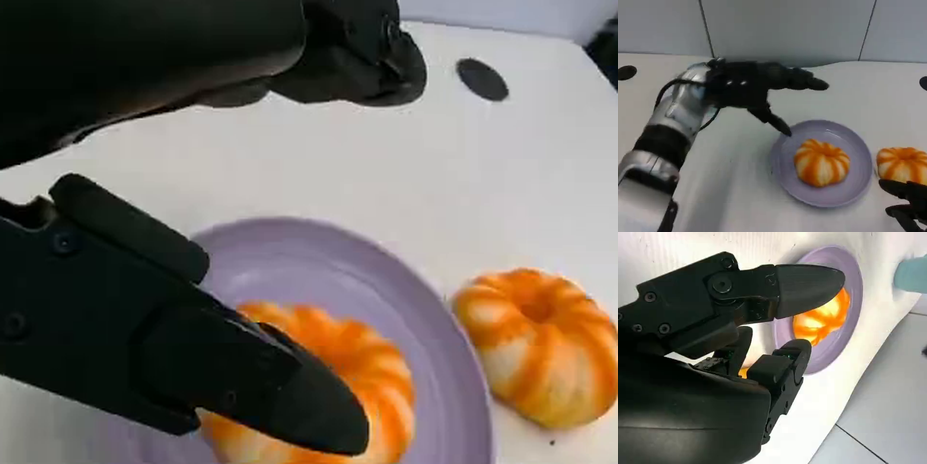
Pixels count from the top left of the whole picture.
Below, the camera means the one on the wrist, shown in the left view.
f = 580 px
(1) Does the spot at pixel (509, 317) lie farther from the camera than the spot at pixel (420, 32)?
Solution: No
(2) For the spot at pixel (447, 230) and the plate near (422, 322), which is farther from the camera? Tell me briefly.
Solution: the spot at pixel (447, 230)
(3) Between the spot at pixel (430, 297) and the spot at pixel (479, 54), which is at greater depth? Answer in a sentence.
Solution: The spot at pixel (479, 54) is deeper.
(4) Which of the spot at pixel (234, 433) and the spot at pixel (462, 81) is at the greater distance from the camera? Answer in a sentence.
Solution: The spot at pixel (462, 81) is further.
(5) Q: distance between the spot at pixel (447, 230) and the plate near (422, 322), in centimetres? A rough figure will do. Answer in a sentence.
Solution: I get 10 centimeters.
